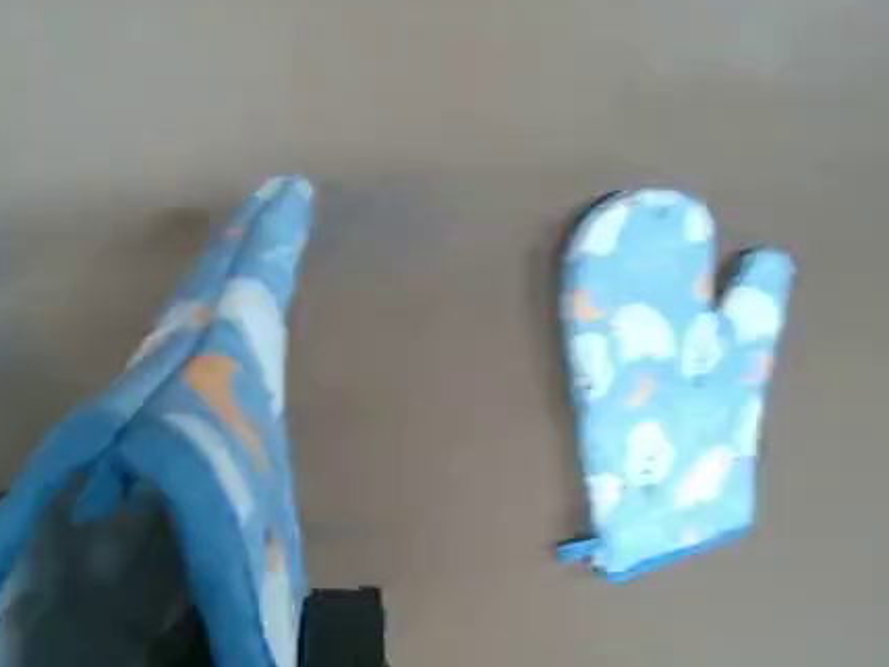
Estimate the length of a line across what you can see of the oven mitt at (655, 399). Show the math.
Physical span ≈ 25.8 cm
Edges: (627, 577), (689, 196)
Span in the image = sqrt((689 - 627)^2 + (577 - 196)^2) = 386 px
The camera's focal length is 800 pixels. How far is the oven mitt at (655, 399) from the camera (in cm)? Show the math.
Distance = focal length * physical span / span in the image = 800 * 25.8 / 386 = 53.5 cm
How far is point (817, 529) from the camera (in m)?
0.63
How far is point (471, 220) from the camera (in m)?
0.47
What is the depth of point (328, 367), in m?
0.46
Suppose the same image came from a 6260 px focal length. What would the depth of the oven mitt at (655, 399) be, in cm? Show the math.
Distance = focal length * physical span / span in the image = 6260 * 25.8 / 386 = 418.4 cm
